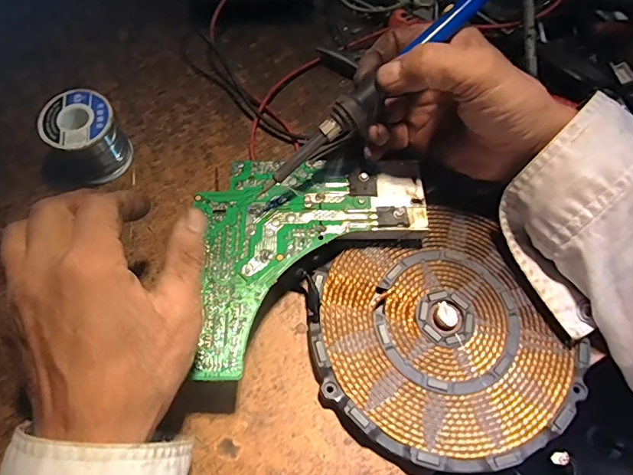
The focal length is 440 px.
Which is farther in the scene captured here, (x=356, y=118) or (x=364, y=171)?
(x=364, y=171)

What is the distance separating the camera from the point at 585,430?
105.2 cm

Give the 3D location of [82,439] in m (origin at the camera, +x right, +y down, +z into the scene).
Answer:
(-0.105, 0.090, 0.192)

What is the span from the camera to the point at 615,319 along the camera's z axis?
0.303 meters

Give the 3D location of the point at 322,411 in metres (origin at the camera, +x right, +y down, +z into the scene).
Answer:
(0.004, 0.115, 0.294)

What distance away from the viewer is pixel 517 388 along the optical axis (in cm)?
29.8

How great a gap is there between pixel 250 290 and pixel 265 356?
0.175ft

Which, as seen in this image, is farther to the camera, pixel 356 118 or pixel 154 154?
pixel 154 154

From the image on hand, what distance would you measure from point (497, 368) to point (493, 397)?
19 mm

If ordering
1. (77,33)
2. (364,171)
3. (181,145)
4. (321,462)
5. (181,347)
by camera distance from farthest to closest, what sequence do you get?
(77,33) > (181,145) > (364,171) > (321,462) > (181,347)

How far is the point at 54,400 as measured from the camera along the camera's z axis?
19.9 cm

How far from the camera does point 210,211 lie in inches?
12.34

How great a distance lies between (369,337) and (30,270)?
0.204 metres

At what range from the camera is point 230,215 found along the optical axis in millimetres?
311

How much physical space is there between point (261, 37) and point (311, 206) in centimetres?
19.9

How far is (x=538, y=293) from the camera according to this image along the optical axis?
30.8 cm

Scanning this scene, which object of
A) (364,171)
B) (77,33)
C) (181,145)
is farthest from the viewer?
(77,33)

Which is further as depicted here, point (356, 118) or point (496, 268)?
point (496, 268)

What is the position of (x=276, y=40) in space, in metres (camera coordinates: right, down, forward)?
(-0.038, -0.185, 0.413)

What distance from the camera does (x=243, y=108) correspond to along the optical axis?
38.0cm

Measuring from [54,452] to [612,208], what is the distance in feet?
1.056

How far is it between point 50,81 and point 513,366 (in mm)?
439

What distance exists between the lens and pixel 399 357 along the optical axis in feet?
0.974
